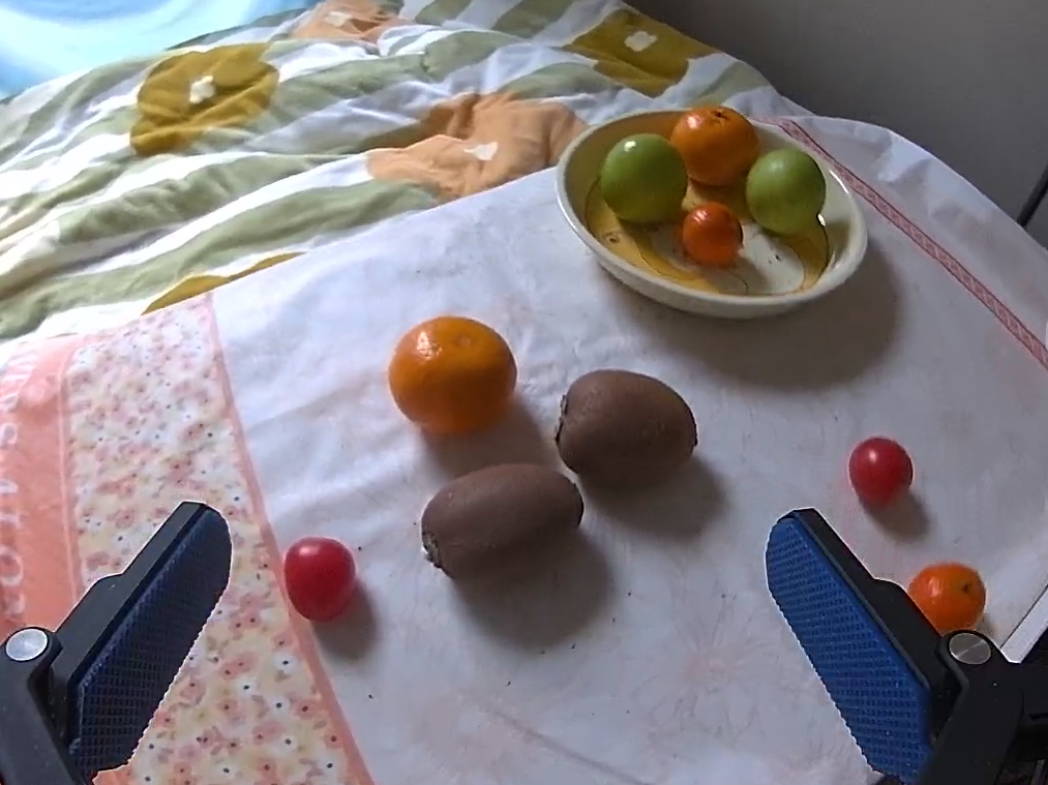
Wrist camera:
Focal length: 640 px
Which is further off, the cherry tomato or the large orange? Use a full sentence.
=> Of the cherry tomato and the large orange, the one farther from the camera is the large orange.
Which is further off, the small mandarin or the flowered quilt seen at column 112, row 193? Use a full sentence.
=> Of the small mandarin and the flowered quilt, the one farther from the camera is the flowered quilt.
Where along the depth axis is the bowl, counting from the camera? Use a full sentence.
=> The camera is separated from the bowl by 0.314 m.
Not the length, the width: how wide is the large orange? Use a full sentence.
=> In reality, the large orange is 0.058 m wide.
